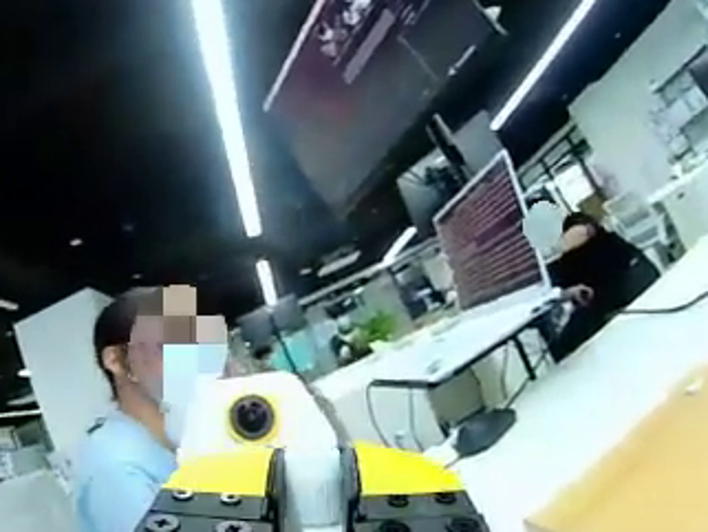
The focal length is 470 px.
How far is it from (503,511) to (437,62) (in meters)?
0.67

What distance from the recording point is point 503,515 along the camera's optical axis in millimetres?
352

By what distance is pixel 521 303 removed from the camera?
2.466 feet

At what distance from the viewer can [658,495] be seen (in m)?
0.21

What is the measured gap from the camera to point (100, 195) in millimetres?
3141

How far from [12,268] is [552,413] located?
13.952ft

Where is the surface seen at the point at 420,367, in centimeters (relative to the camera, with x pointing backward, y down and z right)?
(-75.1, 16.7, 11.0)

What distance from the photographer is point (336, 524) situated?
102 mm

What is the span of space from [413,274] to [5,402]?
5.21m

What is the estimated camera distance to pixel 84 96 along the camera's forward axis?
224.2 centimetres

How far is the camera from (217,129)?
3118 mm

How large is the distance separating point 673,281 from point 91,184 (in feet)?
11.21

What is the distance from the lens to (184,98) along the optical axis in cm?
268.7

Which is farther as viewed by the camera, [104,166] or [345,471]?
[104,166]

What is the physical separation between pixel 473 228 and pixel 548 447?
1.675 feet

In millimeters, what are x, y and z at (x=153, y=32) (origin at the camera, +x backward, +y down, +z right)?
(-2094, -1247, -1060)

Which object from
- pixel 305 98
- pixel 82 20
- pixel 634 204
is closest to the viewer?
pixel 305 98

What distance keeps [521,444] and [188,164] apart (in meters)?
3.33

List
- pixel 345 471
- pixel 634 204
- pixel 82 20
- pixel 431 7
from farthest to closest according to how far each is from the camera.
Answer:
pixel 634 204 → pixel 82 20 → pixel 431 7 → pixel 345 471

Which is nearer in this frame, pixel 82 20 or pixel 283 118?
pixel 283 118

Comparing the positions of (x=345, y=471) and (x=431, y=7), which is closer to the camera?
(x=345, y=471)

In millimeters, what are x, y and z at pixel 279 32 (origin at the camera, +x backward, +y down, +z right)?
(-2635, -1468, -454)

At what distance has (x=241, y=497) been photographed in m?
0.08
